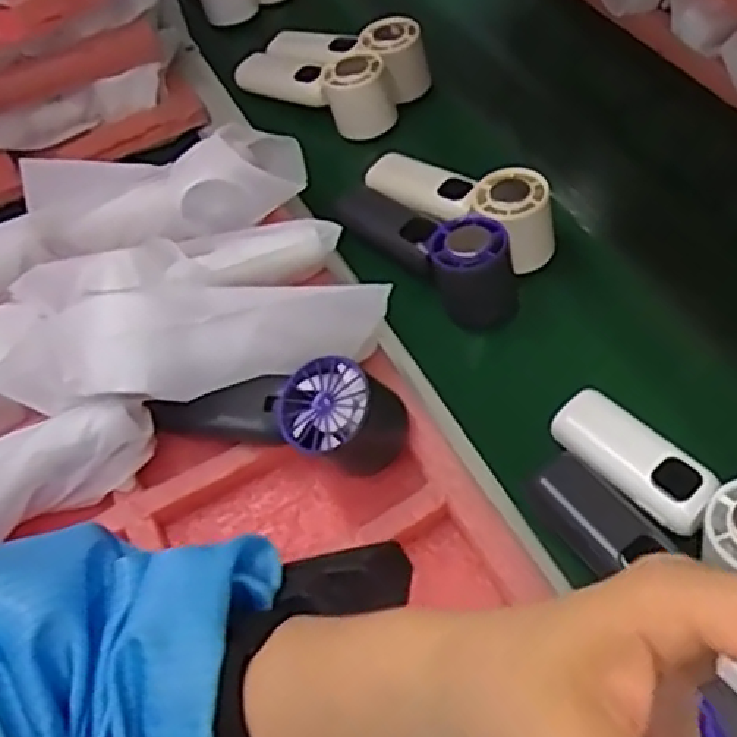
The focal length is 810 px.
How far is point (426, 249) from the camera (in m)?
0.549
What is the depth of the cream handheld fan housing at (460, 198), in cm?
60.1
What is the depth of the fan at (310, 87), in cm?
71.0
